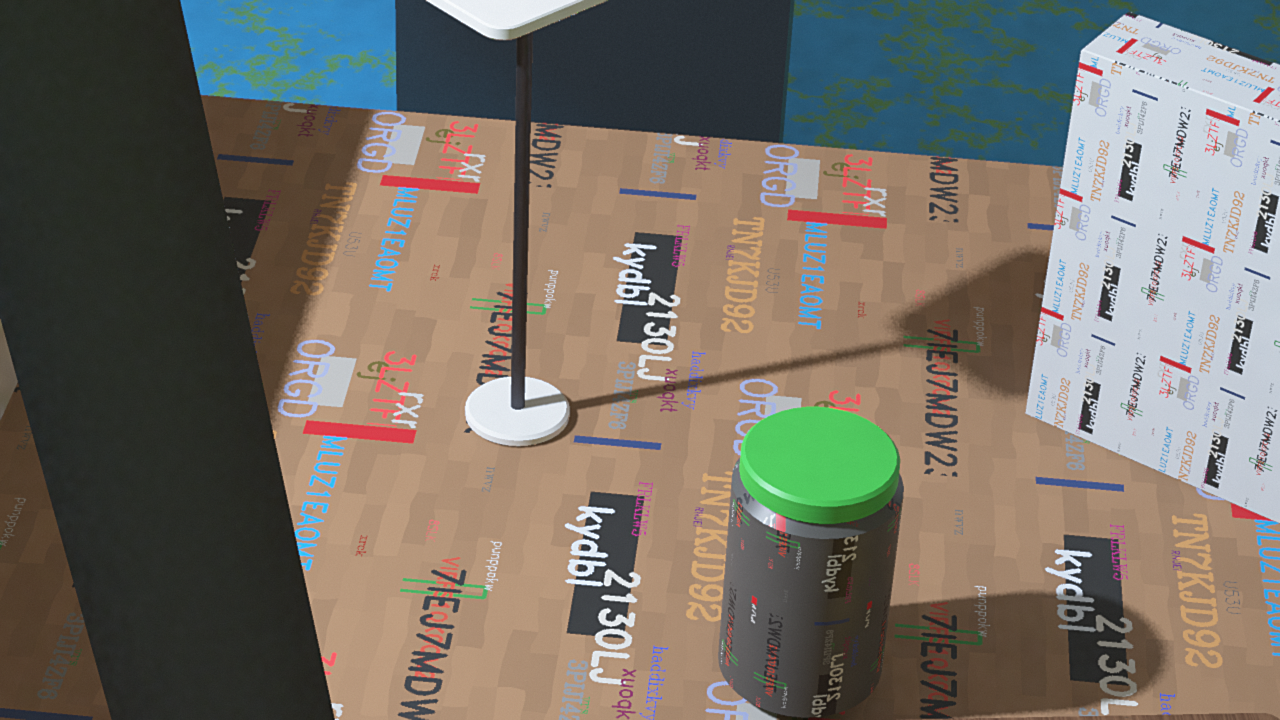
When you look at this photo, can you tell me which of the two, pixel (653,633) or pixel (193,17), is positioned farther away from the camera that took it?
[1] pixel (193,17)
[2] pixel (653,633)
1
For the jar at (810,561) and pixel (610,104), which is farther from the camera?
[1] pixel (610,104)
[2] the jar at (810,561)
1
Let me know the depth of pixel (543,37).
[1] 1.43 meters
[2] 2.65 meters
2
